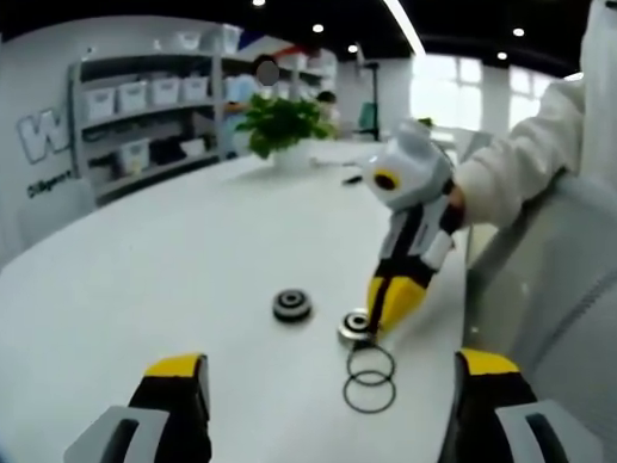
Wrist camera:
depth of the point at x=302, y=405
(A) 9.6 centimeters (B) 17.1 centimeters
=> B
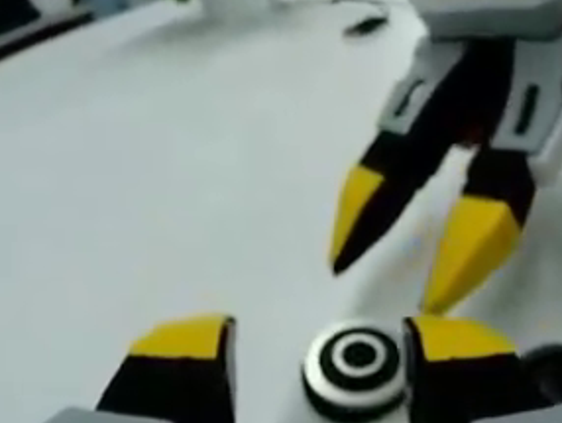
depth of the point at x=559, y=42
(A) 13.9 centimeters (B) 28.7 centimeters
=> A
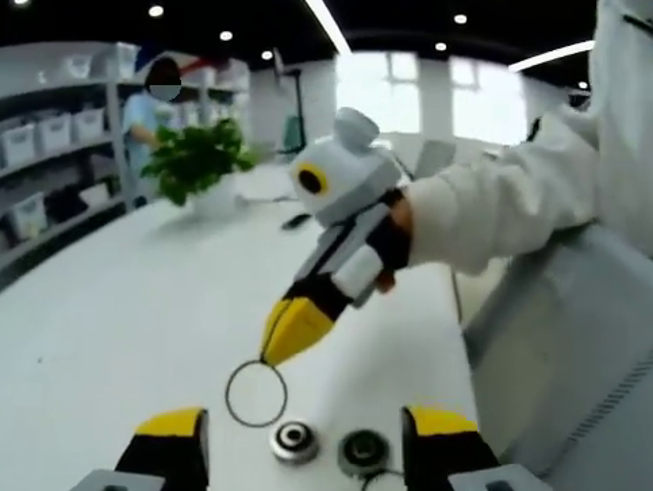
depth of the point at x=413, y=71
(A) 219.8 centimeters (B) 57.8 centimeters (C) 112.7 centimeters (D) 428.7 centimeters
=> D
